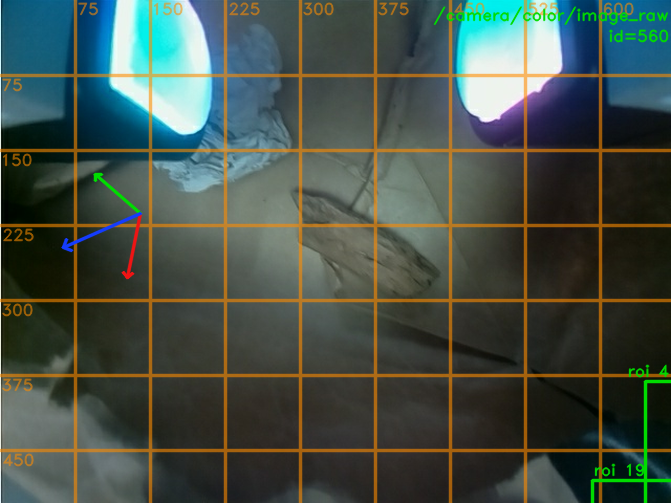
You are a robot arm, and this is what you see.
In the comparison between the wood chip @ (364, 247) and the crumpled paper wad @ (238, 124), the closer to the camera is the crumpled paper wad.
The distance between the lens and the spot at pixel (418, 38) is 15 centimeters.
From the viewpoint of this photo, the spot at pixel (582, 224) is 15 centimeters away.
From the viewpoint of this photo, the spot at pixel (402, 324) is 15 centimeters away.
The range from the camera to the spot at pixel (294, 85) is 15 centimeters.
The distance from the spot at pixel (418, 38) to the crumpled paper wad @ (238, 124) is 9 centimeters.
